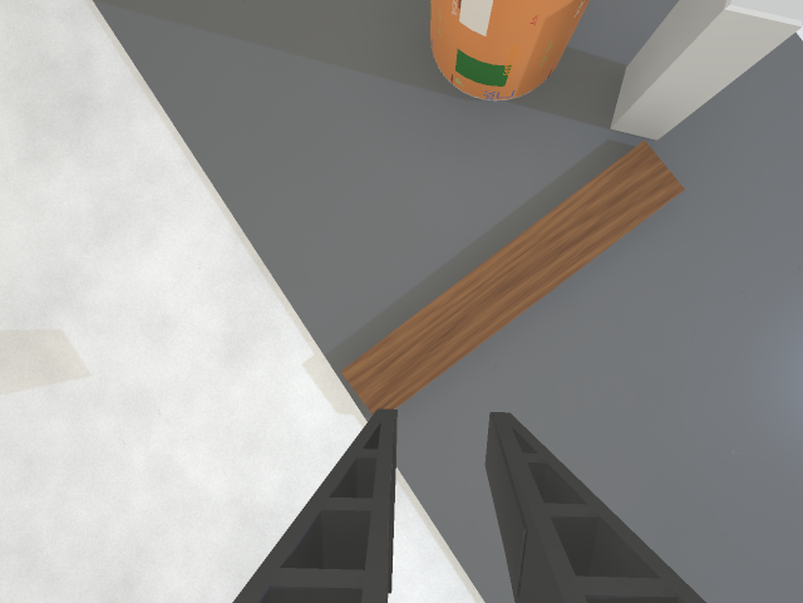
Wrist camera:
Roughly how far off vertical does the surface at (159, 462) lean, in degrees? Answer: 90
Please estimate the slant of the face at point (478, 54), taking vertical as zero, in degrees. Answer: 0
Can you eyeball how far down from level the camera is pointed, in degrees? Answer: 86
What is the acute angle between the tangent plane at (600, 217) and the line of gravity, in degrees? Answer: 90
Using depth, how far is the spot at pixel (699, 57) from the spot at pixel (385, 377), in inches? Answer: 5.6
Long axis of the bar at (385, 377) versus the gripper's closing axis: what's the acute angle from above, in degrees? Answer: 39
